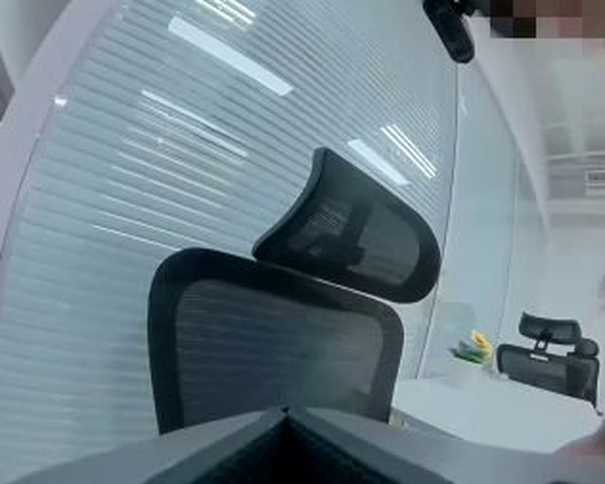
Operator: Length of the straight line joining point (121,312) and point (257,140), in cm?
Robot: ~36.6 cm
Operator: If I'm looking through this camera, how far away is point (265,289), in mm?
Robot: Its depth is about 411 mm.
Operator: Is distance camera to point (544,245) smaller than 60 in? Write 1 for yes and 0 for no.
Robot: 0
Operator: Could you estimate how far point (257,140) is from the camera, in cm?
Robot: 50.6 cm, roughly.
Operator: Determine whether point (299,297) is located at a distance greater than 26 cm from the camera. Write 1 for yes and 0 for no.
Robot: 1
